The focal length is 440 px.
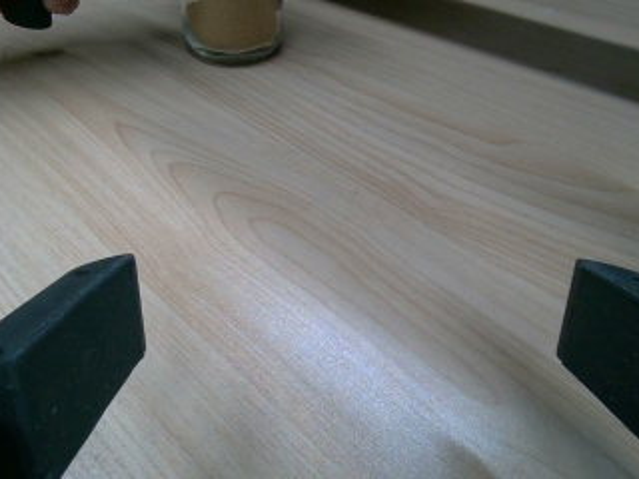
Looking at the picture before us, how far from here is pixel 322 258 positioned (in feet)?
0.587

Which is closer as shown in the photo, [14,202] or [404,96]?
[14,202]

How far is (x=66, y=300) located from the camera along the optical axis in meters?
0.068

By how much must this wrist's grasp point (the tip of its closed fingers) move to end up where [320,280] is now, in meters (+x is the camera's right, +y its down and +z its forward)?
(-0.006, 0.010, 0.058)

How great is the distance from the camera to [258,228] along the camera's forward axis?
0.615ft

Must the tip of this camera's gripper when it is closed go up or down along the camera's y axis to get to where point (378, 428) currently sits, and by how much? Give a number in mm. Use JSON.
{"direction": "down", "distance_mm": 52}

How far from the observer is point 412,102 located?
26.7cm

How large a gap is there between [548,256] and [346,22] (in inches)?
9.85

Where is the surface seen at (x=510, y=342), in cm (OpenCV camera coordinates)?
(6.9, 3.7, 15.8)

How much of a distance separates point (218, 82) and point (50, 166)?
4.36 inches

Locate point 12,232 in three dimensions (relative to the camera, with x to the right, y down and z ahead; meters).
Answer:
(-0.128, -0.003, 0.177)

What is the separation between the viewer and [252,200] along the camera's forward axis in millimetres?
199

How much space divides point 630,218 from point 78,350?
23.5 cm

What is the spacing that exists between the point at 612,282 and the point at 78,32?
1.153ft

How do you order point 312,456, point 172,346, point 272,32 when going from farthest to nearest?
point 272,32
point 172,346
point 312,456

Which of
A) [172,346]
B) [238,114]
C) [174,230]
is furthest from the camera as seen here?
[238,114]

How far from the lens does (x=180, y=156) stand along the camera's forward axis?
217 mm

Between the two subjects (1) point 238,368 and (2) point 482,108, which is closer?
(1) point 238,368

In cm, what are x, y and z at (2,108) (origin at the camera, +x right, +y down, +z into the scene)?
(-17.5, -7.2, 23.5)

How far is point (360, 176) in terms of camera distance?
216 millimetres

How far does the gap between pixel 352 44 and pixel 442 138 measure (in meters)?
0.122

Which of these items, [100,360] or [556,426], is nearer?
[100,360]

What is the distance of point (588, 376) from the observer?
3.52 inches

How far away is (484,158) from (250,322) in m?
0.155

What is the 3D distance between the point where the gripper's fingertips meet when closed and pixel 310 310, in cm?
5.4

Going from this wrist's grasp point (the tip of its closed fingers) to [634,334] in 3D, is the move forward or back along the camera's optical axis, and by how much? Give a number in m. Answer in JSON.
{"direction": "back", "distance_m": 0.036}

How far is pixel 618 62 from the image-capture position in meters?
0.334
